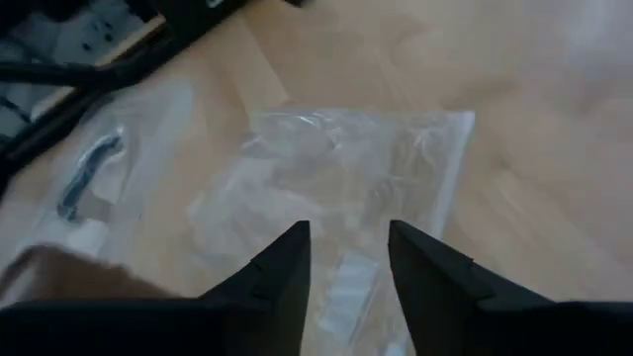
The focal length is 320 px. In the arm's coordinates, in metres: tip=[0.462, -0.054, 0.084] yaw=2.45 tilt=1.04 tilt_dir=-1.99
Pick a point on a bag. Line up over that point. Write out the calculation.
Bag: pixel (345, 178)
Spot straight below the gripper: (403, 295)
Offset right in the image ~ -0.027 m
Offset up in the image ~ 0.081 m
Image right, in the arm's axes = (cos(yaw), sin(yaw)) = (cos(2.45), sin(2.45)) = (-0.770, 0.638)
Image up, in the arm's axes = (-sin(yaw), cos(yaw)) = (-0.638, -0.770)
Move = offset right * image right + offset up * image up = -0.027 * (-0.770, 0.638) + 0.081 * (-0.638, -0.770) = (-0.031, -0.080) m
Target = tip + move = (0.462, -0.054) + (-0.031, -0.080) = (0.431, -0.134) m
Distance to move = sqrt((-0.031)**2 + (-0.080)**2) = 0.086 m
Already lined up (within 0.02 m)? 0.086 >= 0.02, so no
